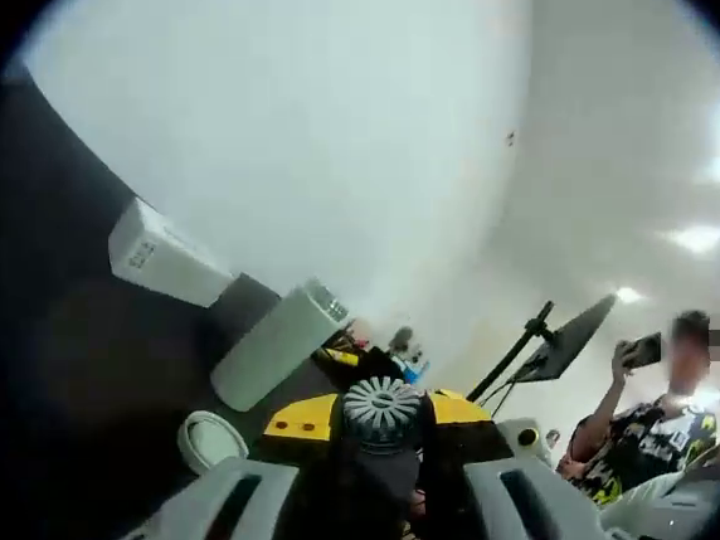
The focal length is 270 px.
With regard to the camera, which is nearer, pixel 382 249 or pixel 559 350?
pixel 559 350

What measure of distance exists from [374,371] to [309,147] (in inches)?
23.16

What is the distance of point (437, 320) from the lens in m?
2.32

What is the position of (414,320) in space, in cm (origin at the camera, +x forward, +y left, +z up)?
(233.8, -48.9, -45.1)

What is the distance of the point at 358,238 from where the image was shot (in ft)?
3.30

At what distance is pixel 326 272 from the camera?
3.292 ft

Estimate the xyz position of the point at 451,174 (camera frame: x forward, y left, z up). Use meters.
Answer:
(1.160, -0.426, 0.457)

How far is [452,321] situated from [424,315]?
26.2 centimetres

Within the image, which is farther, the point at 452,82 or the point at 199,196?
the point at 452,82

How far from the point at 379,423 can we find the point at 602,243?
2.25 meters

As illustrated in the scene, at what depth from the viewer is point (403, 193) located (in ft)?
3.31

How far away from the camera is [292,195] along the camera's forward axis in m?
0.67

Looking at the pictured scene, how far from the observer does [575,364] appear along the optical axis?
178.3 centimetres

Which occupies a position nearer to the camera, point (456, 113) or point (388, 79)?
point (388, 79)

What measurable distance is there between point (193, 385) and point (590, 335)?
818 mm

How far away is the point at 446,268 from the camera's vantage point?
200.9cm

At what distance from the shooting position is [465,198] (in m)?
1.43

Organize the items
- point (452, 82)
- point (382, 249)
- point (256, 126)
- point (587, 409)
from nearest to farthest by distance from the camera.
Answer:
point (256, 126)
point (452, 82)
point (382, 249)
point (587, 409)

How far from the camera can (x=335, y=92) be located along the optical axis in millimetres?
538

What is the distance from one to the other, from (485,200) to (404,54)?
134.7 cm

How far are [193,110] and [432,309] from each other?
231.7 cm

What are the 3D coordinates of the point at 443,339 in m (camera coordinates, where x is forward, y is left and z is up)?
(2.252, -0.743, -0.617)

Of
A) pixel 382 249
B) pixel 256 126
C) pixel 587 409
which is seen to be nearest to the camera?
pixel 256 126
